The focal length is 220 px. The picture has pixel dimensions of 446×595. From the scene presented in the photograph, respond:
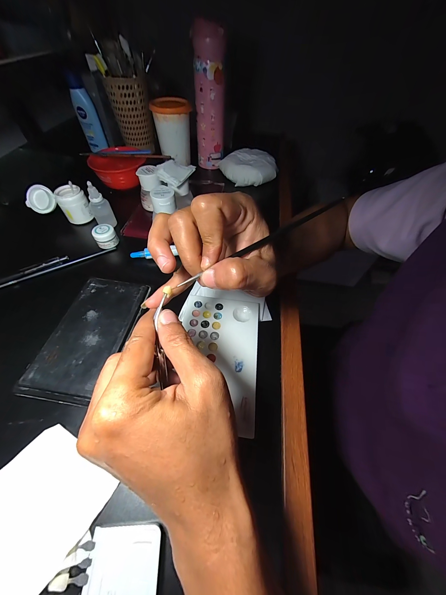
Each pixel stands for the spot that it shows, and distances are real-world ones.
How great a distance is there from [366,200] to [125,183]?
0.43m

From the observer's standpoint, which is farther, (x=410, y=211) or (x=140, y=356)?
(x=410, y=211)

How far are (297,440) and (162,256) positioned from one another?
0.671 feet

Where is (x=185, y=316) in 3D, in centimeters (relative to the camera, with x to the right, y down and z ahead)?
(-4.8, 2.4, 27.7)

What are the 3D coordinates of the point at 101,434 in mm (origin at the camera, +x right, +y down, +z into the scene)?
(-61, 68, 108)

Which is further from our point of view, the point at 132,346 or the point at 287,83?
the point at 287,83

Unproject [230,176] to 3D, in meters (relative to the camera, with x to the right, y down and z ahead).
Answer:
(0.016, -0.266, 0.475)

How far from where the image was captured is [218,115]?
0.44 m

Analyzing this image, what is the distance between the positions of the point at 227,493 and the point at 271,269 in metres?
0.14

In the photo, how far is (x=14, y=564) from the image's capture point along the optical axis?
15.3cm

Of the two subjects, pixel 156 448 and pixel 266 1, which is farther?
pixel 266 1

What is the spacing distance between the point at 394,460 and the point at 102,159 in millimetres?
675

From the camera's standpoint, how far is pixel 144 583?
0.492ft

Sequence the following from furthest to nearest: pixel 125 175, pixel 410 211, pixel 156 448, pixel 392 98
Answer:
pixel 392 98
pixel 125 175
pixel 410 211
pixel 156 448

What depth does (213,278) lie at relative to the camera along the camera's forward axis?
6.26 inches

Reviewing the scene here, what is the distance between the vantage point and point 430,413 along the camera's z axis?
21.7cm

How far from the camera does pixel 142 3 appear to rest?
2.119 feet

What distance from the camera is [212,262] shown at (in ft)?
0.52

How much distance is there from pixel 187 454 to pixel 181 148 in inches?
20.34

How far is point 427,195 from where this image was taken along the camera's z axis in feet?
0.80

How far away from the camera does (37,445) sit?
0.632 feet

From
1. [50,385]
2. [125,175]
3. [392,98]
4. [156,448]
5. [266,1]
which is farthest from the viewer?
[392,98]

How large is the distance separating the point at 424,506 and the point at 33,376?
397 millimetres
